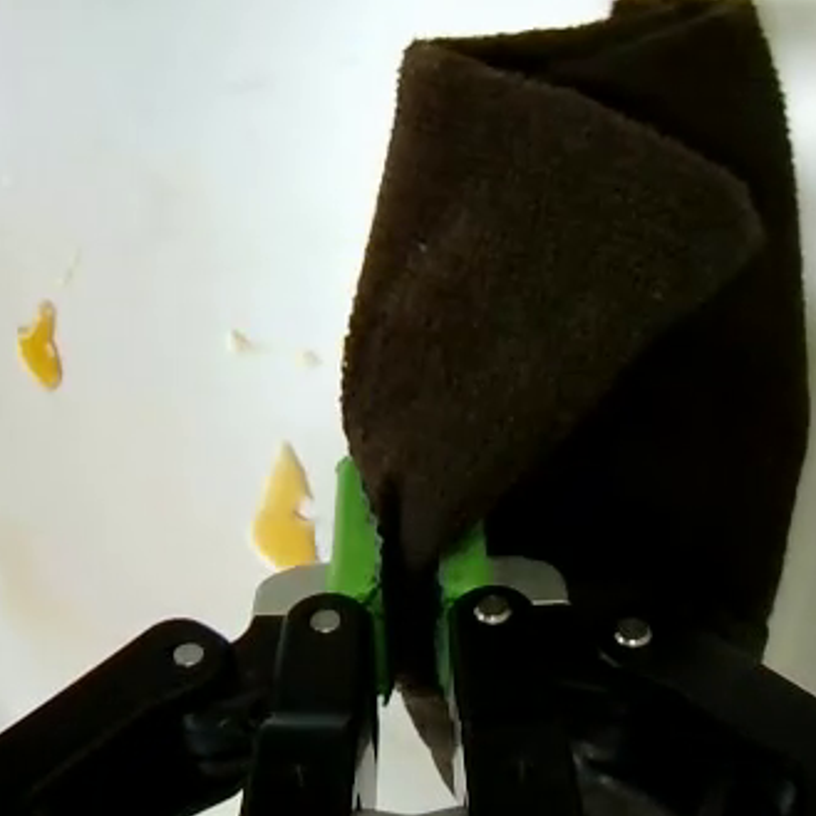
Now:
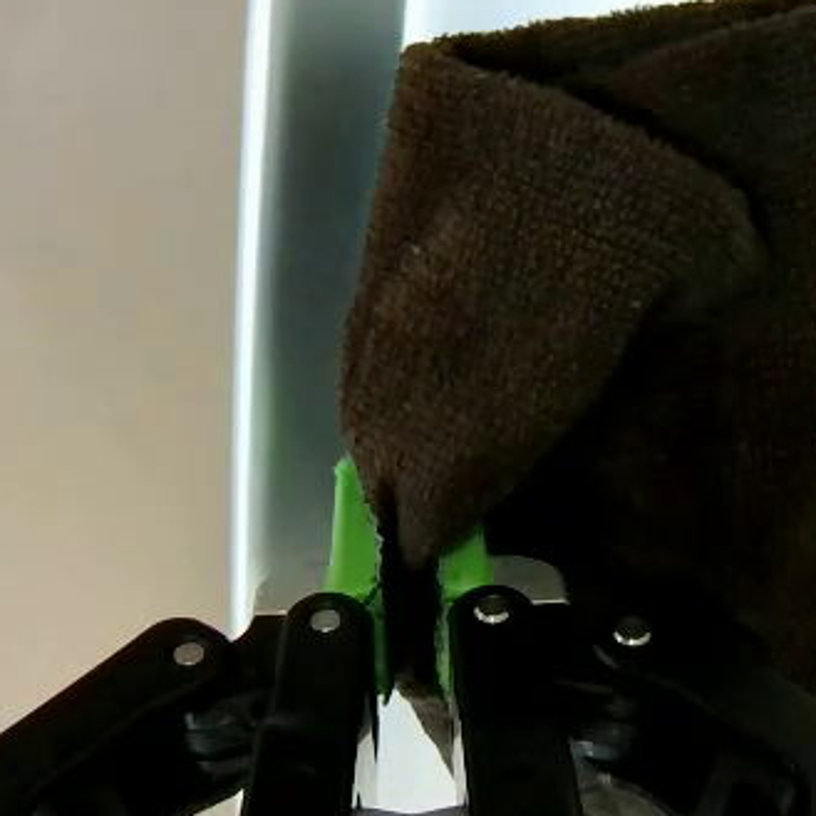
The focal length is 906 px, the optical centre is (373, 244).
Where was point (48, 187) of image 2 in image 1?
out of view
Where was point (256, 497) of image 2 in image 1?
out of view
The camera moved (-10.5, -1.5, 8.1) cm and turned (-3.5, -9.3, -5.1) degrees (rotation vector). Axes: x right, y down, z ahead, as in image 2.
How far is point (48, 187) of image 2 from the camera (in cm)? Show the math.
Same point in image 1: out of view, so can't triangulate
Depth by eye: about 22.6 cm
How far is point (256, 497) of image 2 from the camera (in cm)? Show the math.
Same point in image 1: out of view, so can't triangulate
Depth by eye: about 17.1 cm
